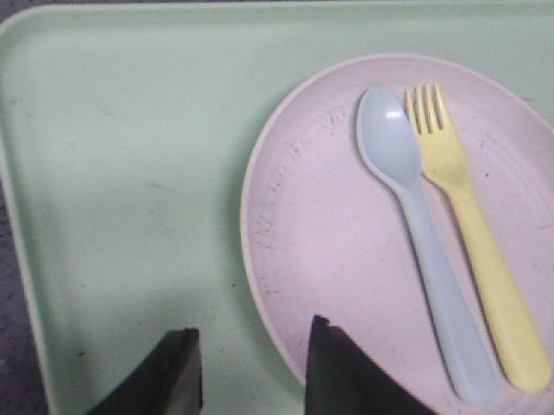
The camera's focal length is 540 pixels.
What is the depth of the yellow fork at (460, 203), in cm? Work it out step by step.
Physical span ≈ 16.0 cm
Edges: (414, 88), (536, 390)
Span in pixels = √((536 - 414)² + (390 - 88)²) = 326 px
Depth = focal length × physical span / span in pixels = 540 × 16.0 / 326 = 26.5 cm
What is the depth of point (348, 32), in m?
0.299
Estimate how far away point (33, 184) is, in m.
0.222
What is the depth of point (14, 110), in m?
0.228
